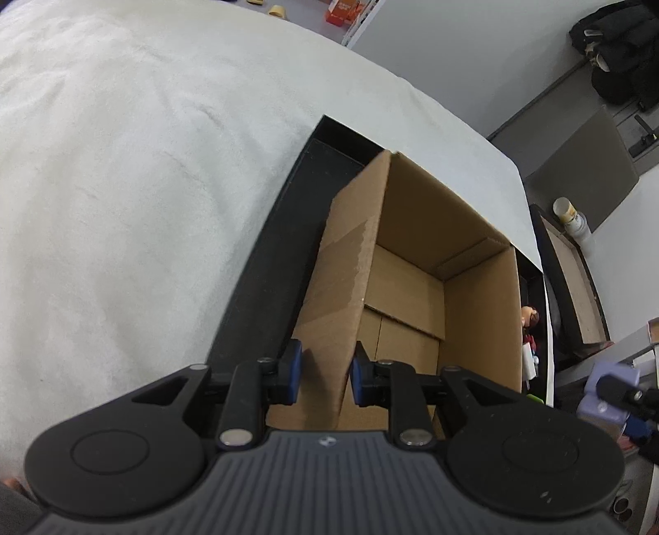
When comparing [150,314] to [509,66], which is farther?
[509,66]

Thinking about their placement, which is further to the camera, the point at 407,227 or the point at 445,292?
the point at 445,292

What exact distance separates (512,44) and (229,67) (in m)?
1.342

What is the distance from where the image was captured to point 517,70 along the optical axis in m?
0.982

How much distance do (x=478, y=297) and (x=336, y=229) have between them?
13.6cm

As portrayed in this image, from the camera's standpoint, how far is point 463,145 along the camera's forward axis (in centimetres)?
47.8

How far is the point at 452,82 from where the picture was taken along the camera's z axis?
1.153 meters

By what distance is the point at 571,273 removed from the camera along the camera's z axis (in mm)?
626

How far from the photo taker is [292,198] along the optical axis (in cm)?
25.9

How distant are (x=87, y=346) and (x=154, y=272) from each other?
2.70 inches

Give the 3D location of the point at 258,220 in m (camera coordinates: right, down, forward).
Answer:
(-0.054, -0.044, 0.238)

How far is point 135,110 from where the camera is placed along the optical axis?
0.220 m

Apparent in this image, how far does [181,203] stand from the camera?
21.0 cm

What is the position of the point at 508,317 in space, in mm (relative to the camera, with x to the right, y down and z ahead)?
(136, 32, 202)

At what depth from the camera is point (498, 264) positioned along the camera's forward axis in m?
0.231

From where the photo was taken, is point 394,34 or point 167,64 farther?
point 394,34

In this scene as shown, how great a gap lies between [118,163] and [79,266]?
0.093m

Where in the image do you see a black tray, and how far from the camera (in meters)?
(264, 264), 0.223 meters

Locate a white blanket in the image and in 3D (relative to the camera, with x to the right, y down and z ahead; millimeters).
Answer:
[124, 185], at (-155, -69, 192)
